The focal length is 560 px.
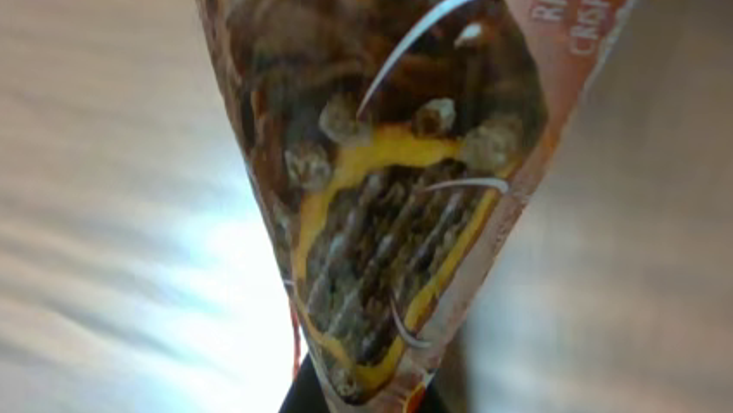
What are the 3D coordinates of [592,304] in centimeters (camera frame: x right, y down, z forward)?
(5.3, 2.3, 13.5)

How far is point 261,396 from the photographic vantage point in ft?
0.51

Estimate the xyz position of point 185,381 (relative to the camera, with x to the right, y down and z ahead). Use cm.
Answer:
(-5.1, 4.9, 15.8)

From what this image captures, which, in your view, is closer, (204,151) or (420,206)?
(420,206)

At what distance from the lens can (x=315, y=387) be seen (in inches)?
2.90

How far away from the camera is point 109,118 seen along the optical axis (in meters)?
0.13

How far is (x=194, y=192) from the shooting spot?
0.14 metres

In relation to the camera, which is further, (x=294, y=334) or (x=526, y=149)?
(x=294, y=334)

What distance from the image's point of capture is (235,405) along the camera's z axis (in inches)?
6.24

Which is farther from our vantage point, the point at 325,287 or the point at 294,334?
the point at 294,334

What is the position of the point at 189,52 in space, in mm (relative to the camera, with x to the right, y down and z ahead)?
(-41, -35, 126)

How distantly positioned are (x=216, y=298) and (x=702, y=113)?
12.1 cm

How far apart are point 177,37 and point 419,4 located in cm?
8.1

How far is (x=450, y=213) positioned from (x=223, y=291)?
9.4 centimetres

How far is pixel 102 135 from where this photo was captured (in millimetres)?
136

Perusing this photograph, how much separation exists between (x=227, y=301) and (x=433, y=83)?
10.1cm

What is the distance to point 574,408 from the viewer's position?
5.72 inches

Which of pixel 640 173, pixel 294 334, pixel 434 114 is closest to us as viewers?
pixel 434 114

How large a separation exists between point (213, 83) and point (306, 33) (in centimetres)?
6.7

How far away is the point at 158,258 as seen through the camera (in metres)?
0.15

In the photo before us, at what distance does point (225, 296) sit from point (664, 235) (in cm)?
10.7

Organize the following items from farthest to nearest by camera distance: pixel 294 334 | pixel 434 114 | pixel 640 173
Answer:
pixel 294 334
pixel 640 173
pixel 434 114

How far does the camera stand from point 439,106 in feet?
0.21
